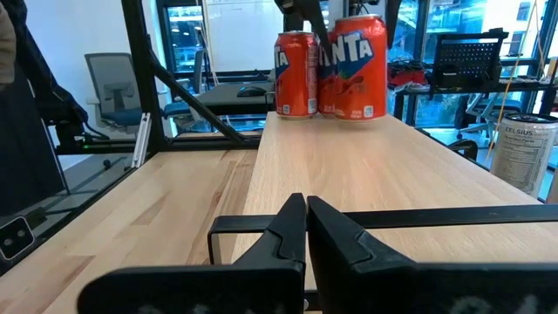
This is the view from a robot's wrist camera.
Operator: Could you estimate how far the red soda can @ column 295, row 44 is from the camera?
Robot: about 14.8 inches
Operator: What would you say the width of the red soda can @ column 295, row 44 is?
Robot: about 2.2 inches
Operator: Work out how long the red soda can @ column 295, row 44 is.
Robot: about 4.6 inches
